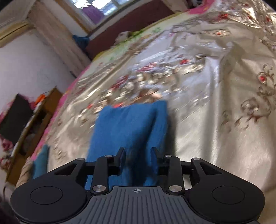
Operator: Farther one, the satin floral bedspread at (207, 103) or the spot at pixel (231, 46)?
(A) the satin floral bedspread at (207, 103)
(B) the spot at pixel (231, 46)
Robot: (B)
Operator: the wooden bedside cabinet at (38, 124) further than 3 meters from cam
(A) No
(B) Yes
Robot: (A)
Operator: In this photo, does the spot at pixel (223, 99) lie less than 0.4 meters from the point the shot was taken from?
(A) Yes
(B) No
Robot: (A)
Operator: What's the distance from my viewpoint to the spot at pixel (84, 65)?
(A) 1.53 meters
(B) 2.18 meters
Robot: (B)
Operator: What depth would a depth sensor at the camera report for the spot at pixel (204, 32)?
(A) 0.38 meters
(B) 0.24 meters
Robot: (A)
Operator: How far off is the spot at pixel (207, 22) from whoever took this picture?
(A) 0.43 meters
(B) 0.76 meters
Robot: (A)
Operator: How far does the camera sit from the spot at pixel (145, 193)?
(A) 0.05 meters
(B) 0.09 meters
Robot: (A)
